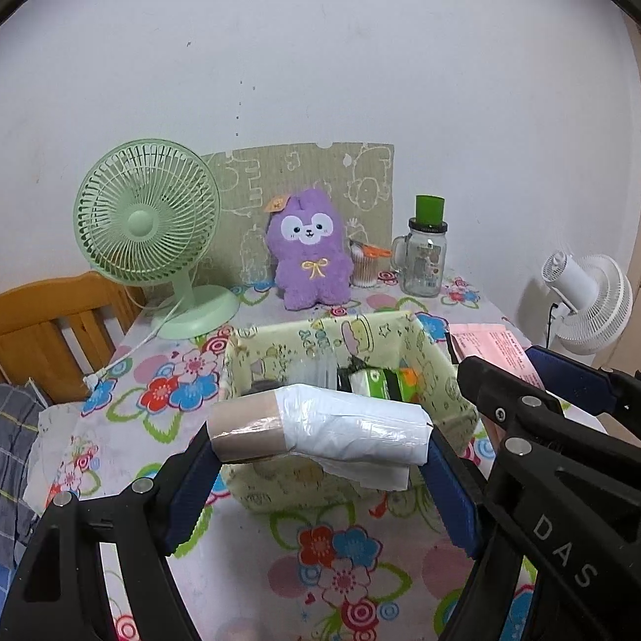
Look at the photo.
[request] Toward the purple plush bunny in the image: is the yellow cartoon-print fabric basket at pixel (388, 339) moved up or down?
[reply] up
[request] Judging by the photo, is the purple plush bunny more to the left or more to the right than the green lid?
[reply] left
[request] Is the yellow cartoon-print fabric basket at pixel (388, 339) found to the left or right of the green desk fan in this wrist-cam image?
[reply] right
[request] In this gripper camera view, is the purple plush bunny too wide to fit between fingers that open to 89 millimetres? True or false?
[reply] true
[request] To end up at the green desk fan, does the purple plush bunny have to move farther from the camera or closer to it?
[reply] closer
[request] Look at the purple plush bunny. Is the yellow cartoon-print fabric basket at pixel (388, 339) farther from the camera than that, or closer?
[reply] closer
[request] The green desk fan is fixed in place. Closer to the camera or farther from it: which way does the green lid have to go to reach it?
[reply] closer
